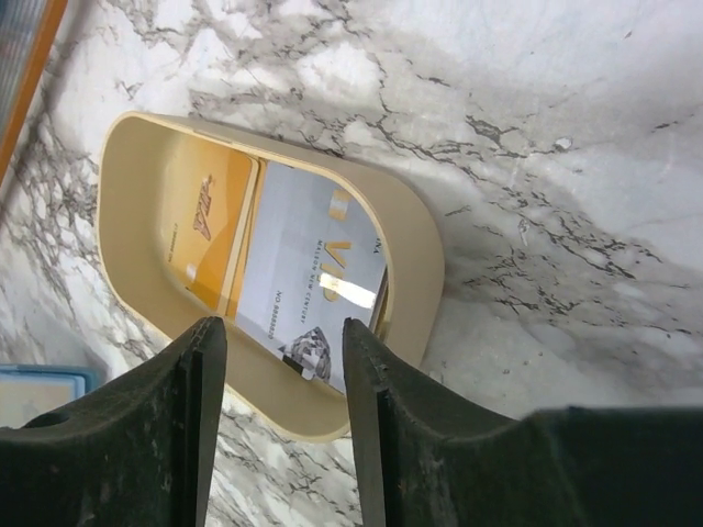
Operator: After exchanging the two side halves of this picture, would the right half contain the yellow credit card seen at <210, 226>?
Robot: yes
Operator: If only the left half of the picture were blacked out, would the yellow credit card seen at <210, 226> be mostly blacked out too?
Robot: yes
